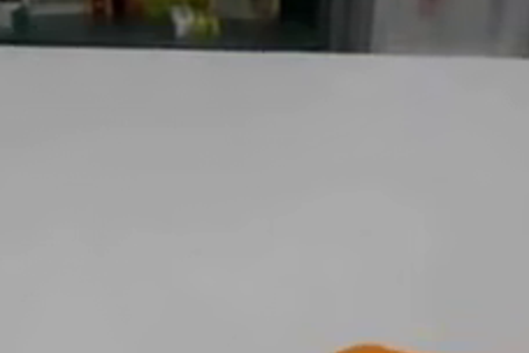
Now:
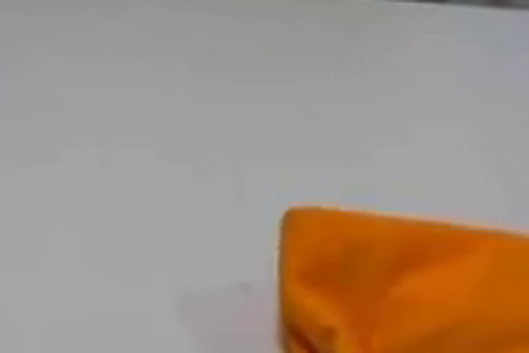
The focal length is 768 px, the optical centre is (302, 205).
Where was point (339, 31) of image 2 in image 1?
[159, 113]
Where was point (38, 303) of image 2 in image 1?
out of view
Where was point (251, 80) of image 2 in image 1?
out of view
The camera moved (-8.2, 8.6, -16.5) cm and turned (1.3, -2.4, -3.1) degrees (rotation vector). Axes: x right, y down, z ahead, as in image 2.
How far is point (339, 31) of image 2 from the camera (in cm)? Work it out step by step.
In image 1: (159, 113)
Lens distortion: small
Corrected for the turn = (159, 113) rotated by (-1.3, 2.4, 3.1) degrees = (197, 125)
Parallax in x = 197 - 339 = -142 px
Pixels from centre = 197 - 302 = -105 px
Depth = (focal length * move right - pixels from centre * move ahead) / parallax = (768 * (-8.2) - (-105) * (-16.5)) / (-142) = (-6297.6 - 1732.5) / (-142) = -8030.1 / (-142) = 56.6 cm
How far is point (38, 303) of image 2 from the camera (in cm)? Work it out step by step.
In image 1: out of view, so can't triangulate
Depth ~ 26.9 cm
